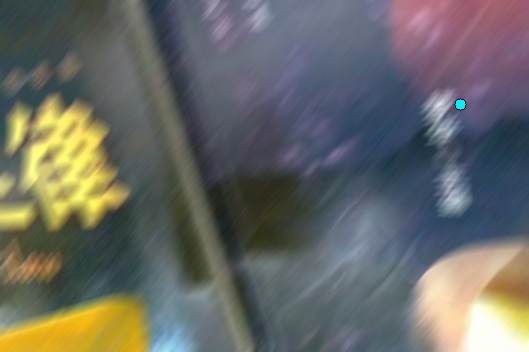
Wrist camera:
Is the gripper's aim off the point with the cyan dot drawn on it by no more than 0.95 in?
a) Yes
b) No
b) No
